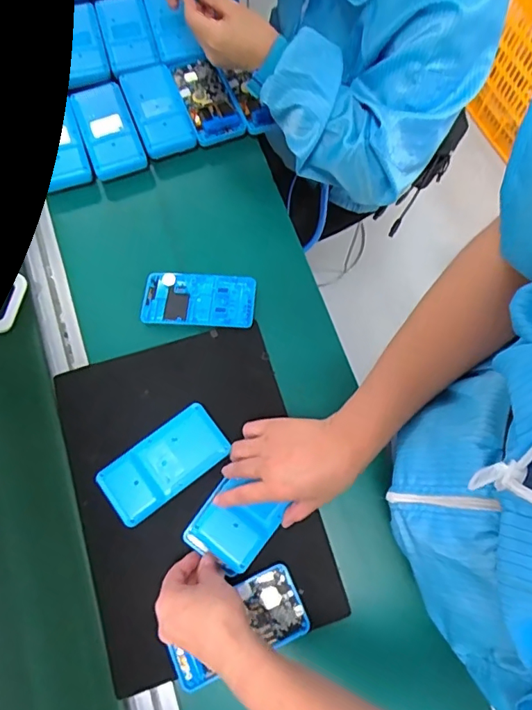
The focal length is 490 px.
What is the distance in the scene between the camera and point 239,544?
49.8cm

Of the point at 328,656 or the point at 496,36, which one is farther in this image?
the point at 496,36

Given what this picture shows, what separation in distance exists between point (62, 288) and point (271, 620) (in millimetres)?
458

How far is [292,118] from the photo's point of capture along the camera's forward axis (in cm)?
59.6

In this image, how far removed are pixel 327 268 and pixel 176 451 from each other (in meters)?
1.004

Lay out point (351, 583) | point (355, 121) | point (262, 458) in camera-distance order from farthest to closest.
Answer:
point (355, 121) → point (351, 583) → point (262, 458)

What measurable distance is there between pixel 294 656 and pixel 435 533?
230 millimetres

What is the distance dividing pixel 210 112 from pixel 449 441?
551mm

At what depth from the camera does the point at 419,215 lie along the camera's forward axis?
1.488 m

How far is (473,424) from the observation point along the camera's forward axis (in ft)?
1.175

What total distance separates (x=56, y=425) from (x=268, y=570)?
0.957 ft

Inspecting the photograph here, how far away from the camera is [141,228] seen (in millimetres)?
660

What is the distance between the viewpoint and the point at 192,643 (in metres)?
0.412

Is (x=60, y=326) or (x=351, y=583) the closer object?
(x=351, y=583)

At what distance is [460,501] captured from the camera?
348mm

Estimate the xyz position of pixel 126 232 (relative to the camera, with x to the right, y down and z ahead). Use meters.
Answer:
(-0.186, -0.163, 0.656)

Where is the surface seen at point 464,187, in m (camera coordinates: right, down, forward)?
(0.598, -0.504, 1.491)

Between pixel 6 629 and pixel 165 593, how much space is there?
0.195 meters

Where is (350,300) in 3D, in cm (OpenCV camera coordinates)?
(25.6, -16.6, 150.2)

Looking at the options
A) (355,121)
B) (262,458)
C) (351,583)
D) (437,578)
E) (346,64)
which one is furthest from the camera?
(346,64)

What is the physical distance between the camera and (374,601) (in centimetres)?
52.4

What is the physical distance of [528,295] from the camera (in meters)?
0.310

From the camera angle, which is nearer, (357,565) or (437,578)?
(437,578)
